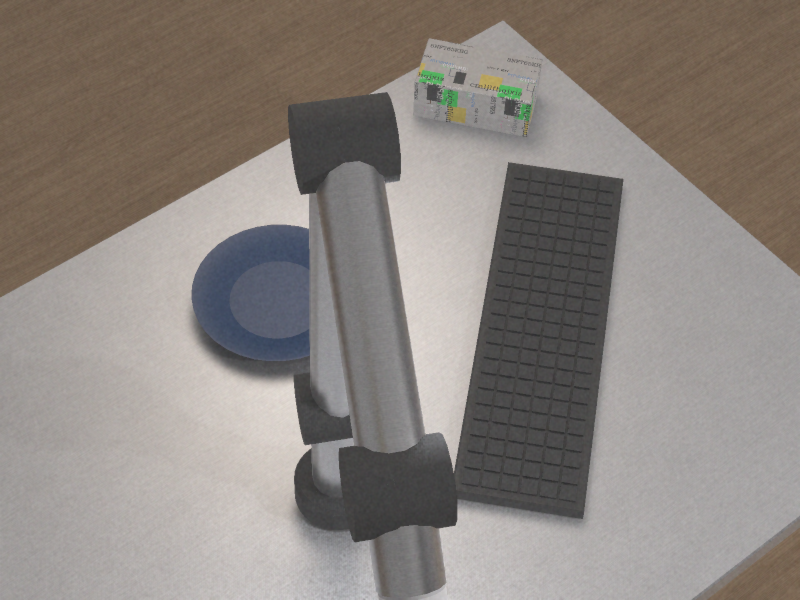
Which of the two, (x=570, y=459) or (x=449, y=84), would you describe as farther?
(x=449, y=84)

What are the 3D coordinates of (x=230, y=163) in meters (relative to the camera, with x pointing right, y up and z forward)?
(-0.292, 0.236, 2.883)

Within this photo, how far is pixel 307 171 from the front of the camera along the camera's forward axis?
3.771 feet

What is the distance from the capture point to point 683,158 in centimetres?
291.8

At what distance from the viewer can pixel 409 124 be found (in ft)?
6.31

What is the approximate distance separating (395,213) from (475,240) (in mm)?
95

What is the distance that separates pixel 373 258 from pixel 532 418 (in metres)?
0.57

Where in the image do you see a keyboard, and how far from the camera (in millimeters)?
(540, 343), 1724 millimeters

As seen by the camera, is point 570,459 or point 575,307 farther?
point 575,307

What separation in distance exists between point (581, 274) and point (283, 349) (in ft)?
1.08

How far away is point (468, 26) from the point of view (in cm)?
310.2

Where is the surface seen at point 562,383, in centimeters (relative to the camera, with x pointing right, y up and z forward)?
(16.4, -8.5, 169.1)

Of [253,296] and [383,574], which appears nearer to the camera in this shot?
[383,574]

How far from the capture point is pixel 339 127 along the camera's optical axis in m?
1.15

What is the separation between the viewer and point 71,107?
9.684 feet

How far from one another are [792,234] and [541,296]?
46.74 inches

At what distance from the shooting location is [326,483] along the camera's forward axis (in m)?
1.57

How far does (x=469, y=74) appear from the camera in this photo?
6.212 ft
